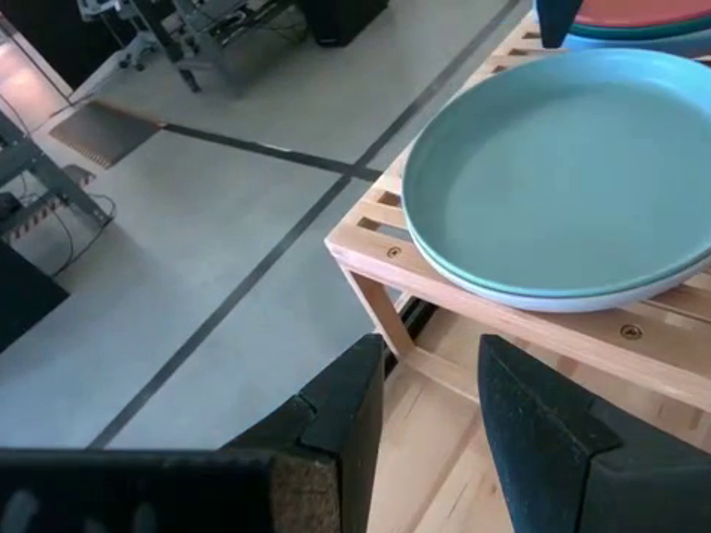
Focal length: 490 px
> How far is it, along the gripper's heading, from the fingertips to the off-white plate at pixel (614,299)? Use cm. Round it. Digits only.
10
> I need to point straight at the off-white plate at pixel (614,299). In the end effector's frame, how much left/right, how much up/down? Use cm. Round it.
right: 9, down: 3
